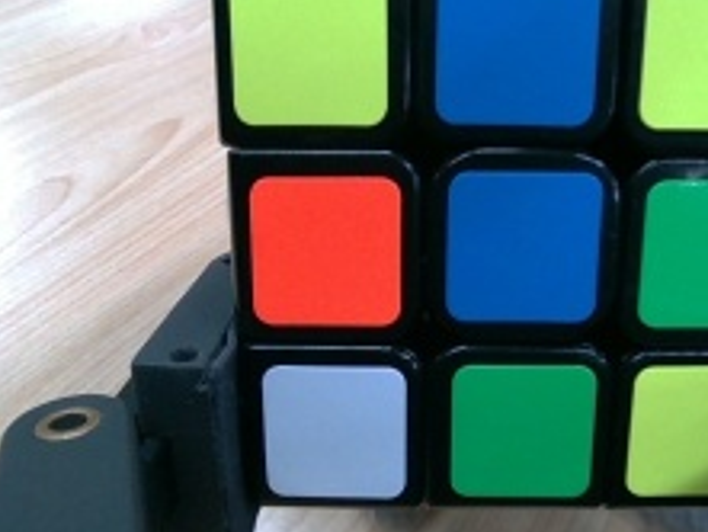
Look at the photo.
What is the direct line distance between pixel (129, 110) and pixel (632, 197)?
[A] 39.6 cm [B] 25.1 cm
[B] 25.1 cm
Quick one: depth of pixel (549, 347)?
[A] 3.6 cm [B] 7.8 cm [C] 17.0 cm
[B] 7.8 cm
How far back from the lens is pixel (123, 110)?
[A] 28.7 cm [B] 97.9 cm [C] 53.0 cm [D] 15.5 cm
[A] 28.7 cm
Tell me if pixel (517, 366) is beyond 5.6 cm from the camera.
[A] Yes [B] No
[A] Yes
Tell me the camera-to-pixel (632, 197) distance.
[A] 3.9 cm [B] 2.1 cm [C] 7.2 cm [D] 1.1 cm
[C] 7.2 cm
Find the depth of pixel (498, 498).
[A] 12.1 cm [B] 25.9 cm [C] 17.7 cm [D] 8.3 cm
[D] 8.3 cm
